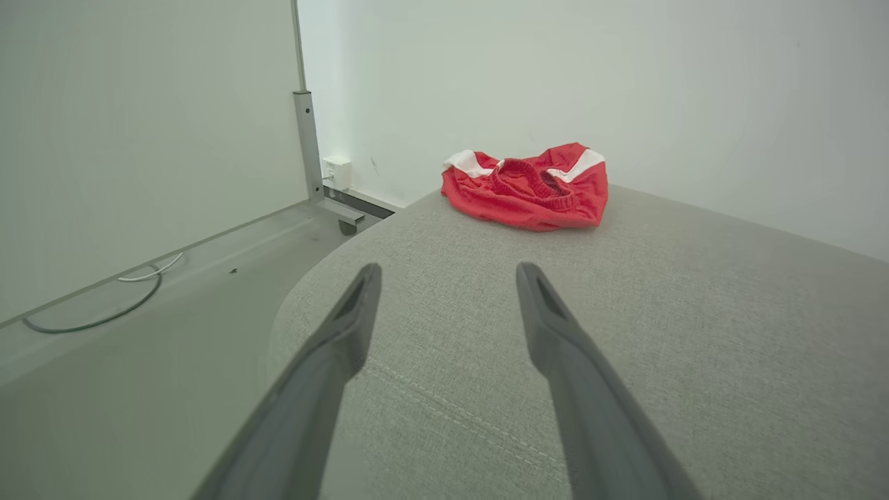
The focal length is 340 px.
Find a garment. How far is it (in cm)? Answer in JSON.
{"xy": [517, 198], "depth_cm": 36.5}
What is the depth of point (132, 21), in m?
0.562
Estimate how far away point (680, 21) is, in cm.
54.9
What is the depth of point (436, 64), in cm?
80.0
